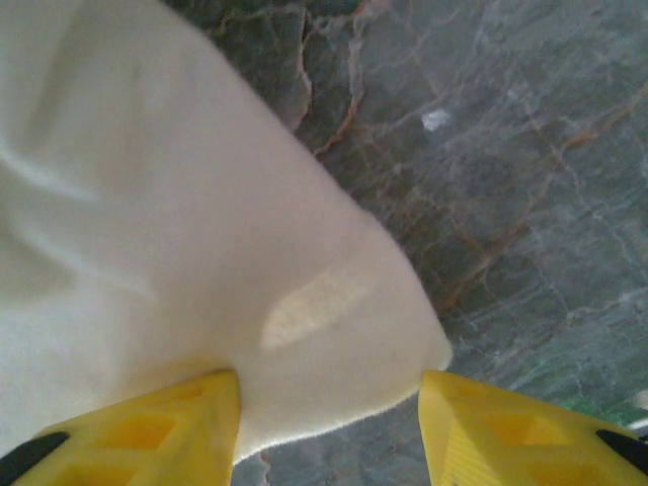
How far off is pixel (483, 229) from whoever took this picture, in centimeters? Estimated at 8.7 cm.
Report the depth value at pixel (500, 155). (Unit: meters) Roughly 0.078 m from the viewpoint.
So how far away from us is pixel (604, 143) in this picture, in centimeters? Approximately 7.8 cm.
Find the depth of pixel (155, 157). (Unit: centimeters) It's about 6.9 cm away.
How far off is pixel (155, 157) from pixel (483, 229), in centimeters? That's roughly 6.8 cm.
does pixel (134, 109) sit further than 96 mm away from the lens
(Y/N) N
